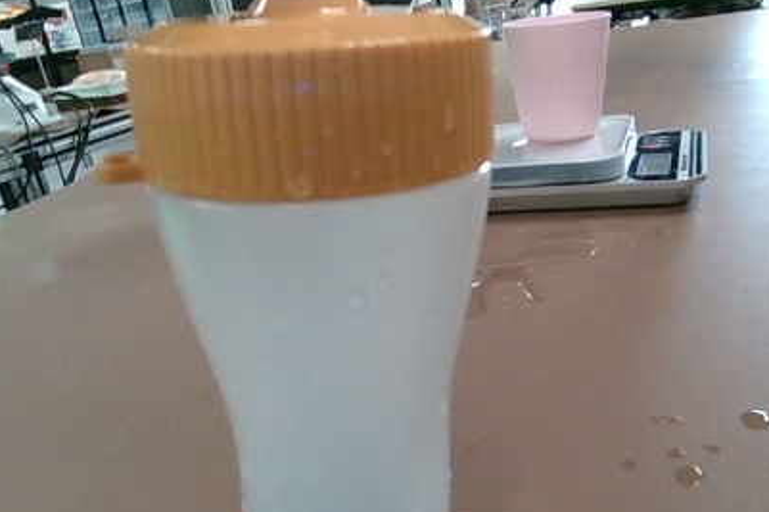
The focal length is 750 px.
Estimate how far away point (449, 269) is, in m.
0.104
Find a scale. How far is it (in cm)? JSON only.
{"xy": [622, 167], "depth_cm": 50.0}
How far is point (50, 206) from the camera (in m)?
0.781
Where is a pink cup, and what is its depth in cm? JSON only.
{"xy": [557, 52], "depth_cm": 50.6}
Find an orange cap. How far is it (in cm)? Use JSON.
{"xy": [323, 96], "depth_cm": 8.7}
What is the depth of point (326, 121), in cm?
8.8
